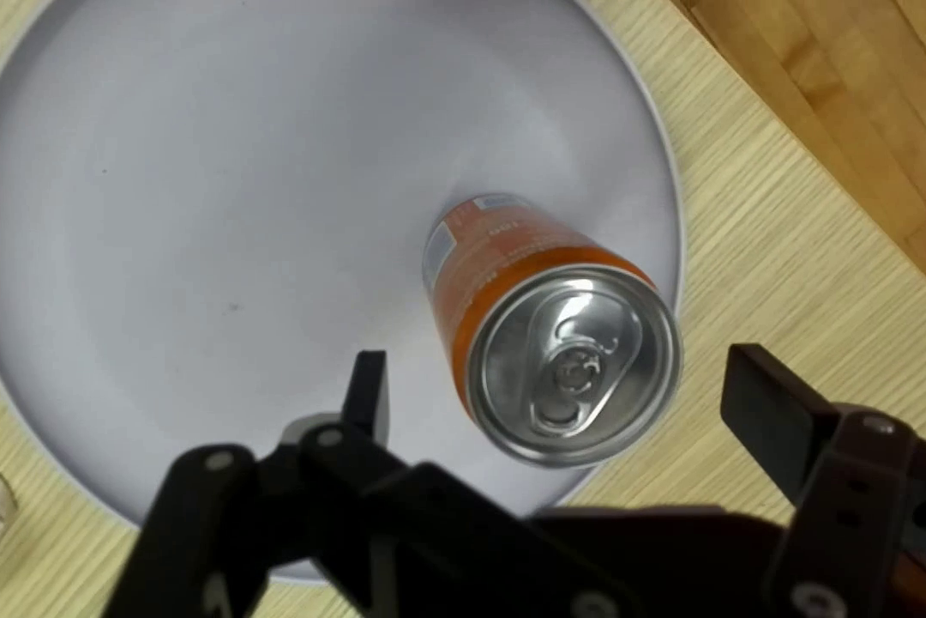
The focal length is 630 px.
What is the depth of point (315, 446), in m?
0.109
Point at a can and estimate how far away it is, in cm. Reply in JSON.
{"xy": [475, 258], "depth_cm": 17.2}
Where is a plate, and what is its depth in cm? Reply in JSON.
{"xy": [185, 215], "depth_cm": 23.5}
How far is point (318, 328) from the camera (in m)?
0.252
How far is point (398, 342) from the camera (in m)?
0.256
